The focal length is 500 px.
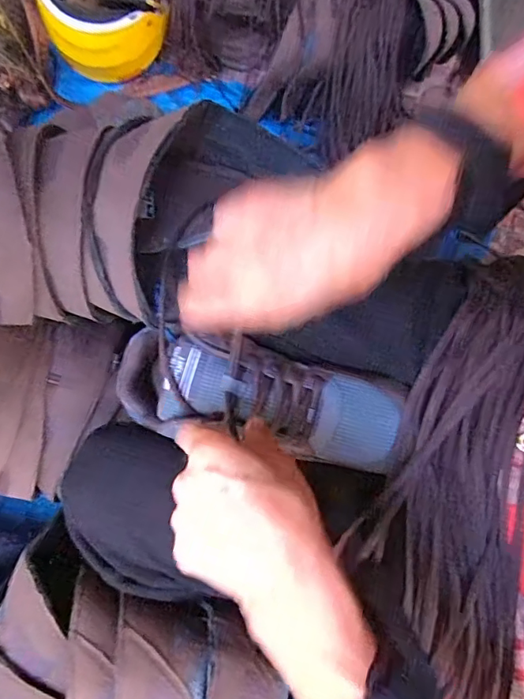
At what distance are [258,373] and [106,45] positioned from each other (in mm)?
698

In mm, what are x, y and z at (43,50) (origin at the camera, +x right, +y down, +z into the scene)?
(-376, -516, 843)

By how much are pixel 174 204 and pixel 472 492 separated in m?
0.320

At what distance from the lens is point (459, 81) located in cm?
90.2

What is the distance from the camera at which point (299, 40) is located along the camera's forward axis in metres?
0.772

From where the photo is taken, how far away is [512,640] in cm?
31.2

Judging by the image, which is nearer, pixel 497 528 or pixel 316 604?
pixel 316 604

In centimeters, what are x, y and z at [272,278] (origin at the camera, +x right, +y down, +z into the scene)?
(0.6, -3.9, 26.8)

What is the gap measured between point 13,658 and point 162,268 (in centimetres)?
32.2

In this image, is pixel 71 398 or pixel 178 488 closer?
pixel 178 488

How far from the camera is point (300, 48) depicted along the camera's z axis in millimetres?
779

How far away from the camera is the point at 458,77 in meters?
0.904

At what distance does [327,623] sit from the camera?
22.7cm

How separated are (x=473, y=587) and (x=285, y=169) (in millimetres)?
352

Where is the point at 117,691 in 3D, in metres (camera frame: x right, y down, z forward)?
(-0.102, 0.240, 0.367)

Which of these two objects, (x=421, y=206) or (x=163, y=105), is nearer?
(x=421, y=206)

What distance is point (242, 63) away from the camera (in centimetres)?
90.3

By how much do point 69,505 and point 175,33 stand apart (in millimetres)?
799

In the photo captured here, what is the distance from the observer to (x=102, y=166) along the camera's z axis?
1.215 feet

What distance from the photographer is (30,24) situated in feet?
2.695

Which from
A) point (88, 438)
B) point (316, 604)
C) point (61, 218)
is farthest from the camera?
point (88, 438)

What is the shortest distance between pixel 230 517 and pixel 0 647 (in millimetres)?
279

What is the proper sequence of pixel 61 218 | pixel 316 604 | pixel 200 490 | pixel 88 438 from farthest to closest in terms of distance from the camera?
pixel 88 438 → pixel 61 218 → pixel 200 490 → pixel 316 604
